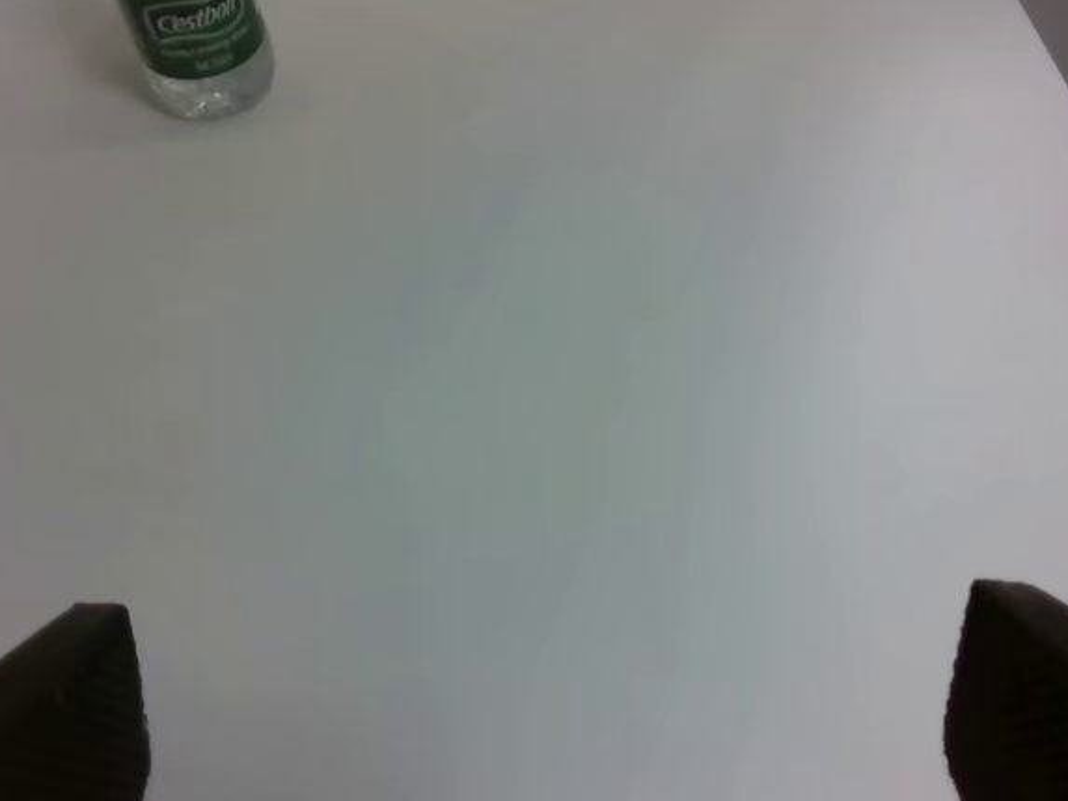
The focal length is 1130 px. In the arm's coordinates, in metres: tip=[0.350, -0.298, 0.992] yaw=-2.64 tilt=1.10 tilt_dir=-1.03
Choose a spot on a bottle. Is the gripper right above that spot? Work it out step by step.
Bottle: at (194, 32)
Spot straight below the gripper: below the image
Error right in the image ≈ -0.131 m
Error up in the image ≈ 0.348 m
Image right, in the arm's axes = (cos(yaw), sin(yaw)) = (cos(-2.64), sin(-2.64)) = (-0.877, -0.481)
Image up, in the arm's axes = (-sin(yaw), cos(yaw)) = (0.481, -0.877)
Move = error right · image right + error up · image up = -0.131 · (-0.877, -0.481) + 0.348 · (0.481, -0.877) = (0.282, -0.242) m
New position = tip + move = (0.350, -0.298) + (0.282, -0.242) = (0.632, -0.540) m
Length of the move = √(0.282² + (-0.242)²) = 0.372 m
Lined up (within 0.02 m)? 0.372 ≥ 0.02, so no
